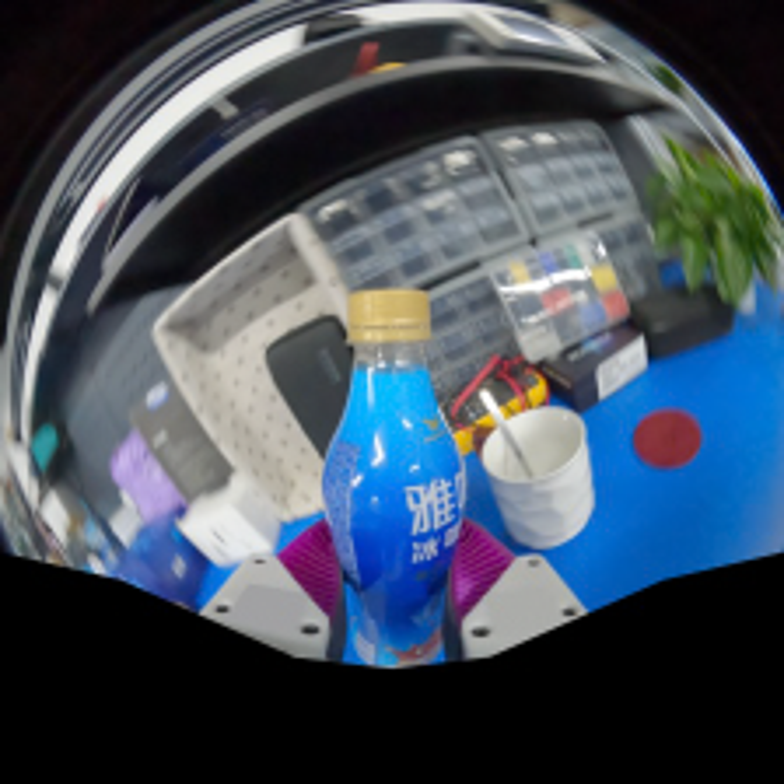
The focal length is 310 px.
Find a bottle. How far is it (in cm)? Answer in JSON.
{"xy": [393, 467], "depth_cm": 8.5}
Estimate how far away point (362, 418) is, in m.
0.09
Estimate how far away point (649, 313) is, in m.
0.29
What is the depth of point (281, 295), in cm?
37.3
